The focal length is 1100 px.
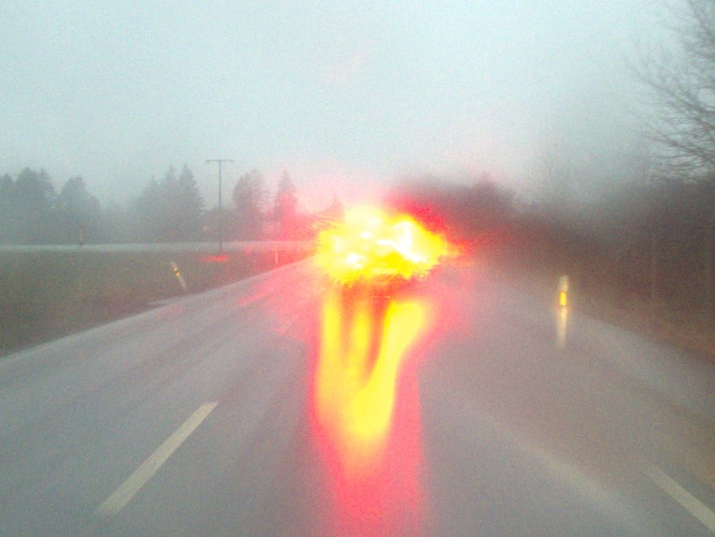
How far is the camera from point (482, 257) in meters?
36.6

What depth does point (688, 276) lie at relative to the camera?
28481 mm

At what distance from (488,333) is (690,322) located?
7.40 meters

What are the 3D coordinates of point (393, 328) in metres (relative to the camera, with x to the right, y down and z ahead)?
(0.73, 1.18, 22.67)

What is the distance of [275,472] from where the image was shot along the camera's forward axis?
743cm

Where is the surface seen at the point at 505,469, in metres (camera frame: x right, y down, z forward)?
(1.00, 1.29, 7.46)

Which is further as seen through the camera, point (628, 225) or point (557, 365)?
point (628, 225)

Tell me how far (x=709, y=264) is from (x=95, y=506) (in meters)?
21.0

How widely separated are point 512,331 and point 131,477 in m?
13.3

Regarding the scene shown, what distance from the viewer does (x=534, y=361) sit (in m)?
13.9

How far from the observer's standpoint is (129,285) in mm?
34192

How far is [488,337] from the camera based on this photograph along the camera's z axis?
18.1 metres

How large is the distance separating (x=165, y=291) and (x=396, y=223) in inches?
548

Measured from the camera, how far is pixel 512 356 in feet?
49.1

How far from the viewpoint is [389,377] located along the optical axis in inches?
886

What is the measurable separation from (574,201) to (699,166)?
2743cm

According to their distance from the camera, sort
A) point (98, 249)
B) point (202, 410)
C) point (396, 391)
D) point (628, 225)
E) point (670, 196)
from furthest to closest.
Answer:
1. point (628, 225)
2. point (98, 249)
3. point (670, 196)
4. point (396, 391)
5. point (202, 410)

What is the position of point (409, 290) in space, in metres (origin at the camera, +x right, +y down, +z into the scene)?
(1.05, 0.43, 22.43)

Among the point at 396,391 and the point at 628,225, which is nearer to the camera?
the point at 396,391

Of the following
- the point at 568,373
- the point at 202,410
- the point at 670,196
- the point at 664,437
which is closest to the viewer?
the point at 664,437

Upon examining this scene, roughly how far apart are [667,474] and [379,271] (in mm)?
15356

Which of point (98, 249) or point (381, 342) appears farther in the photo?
point (98, 249)

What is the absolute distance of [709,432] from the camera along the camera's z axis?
9914 millimetres
